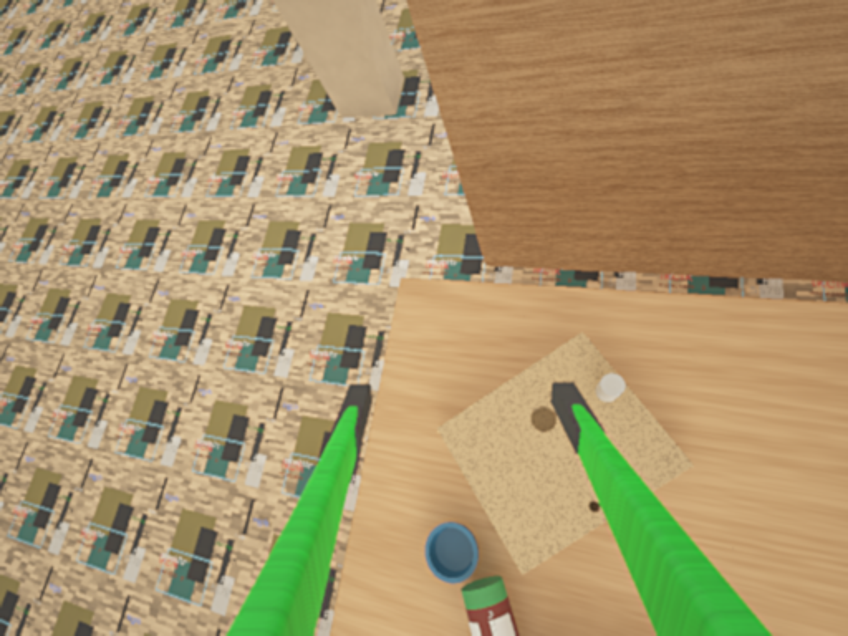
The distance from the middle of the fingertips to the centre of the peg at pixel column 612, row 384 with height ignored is 10.6 cm.
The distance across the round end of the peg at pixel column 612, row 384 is 2.1 cm.
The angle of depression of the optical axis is 66°.
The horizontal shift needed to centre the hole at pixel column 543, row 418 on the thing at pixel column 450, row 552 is 16.3 cm.
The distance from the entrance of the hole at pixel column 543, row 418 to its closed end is 1.9 cm.
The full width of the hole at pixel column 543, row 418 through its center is 2.6 cm.
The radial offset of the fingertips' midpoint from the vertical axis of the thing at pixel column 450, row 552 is 13.3 cm.
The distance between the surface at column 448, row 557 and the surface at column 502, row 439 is 13.7 cm.
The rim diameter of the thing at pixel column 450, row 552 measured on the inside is 4.6 cm.
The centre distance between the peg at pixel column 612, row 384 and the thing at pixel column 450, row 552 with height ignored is 22.6 cm.
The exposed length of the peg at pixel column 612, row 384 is 4.1 cm.
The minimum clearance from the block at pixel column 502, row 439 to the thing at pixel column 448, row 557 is 2.5 cm.
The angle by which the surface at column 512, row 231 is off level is 90°.
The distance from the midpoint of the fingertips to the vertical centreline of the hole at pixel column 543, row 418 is 3.8 cm.
